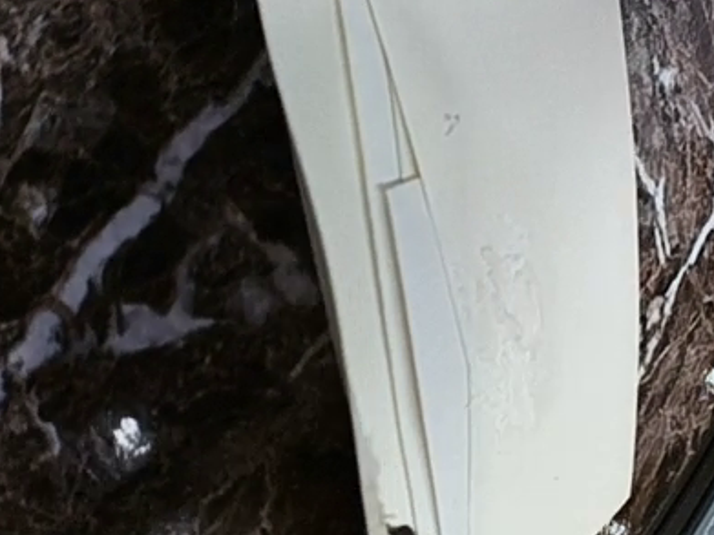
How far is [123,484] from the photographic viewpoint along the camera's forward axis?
0.105 m

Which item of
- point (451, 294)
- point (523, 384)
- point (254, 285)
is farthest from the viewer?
point (523, 384)

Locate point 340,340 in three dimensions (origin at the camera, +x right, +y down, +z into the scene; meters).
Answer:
(-0.003, 0.015, 0.126)

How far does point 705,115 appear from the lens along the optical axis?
0.222 m

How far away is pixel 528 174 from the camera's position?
0.154 meters

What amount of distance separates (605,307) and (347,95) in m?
0.112

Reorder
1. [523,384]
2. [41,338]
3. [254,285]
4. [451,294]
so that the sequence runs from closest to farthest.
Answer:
[41,338] < [254,285] < [451,294] < [523,384]

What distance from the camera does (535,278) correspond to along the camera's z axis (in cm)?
16.1

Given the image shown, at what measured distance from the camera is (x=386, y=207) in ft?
0.418

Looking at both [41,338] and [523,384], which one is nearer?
[41,338]

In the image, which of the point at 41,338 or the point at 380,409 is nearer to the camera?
the point at 41,338

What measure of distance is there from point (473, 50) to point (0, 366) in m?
0.119

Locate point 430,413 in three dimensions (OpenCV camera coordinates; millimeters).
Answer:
(17, 34, 142)

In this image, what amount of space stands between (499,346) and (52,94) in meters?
0.116

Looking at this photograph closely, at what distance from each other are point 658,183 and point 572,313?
6.7 centimetres

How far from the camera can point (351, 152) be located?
0.398ft

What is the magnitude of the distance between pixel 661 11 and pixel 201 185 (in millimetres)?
180

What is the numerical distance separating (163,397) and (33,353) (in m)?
0.025

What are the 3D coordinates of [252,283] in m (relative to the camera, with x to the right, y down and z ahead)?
(-0.019, 0.003, 0.116)

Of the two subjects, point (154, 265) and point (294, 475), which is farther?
point (294, 475)

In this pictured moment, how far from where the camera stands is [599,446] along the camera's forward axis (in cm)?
19.5

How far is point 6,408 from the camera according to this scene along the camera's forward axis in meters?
0.092

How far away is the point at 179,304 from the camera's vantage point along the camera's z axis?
10.8 centimetres
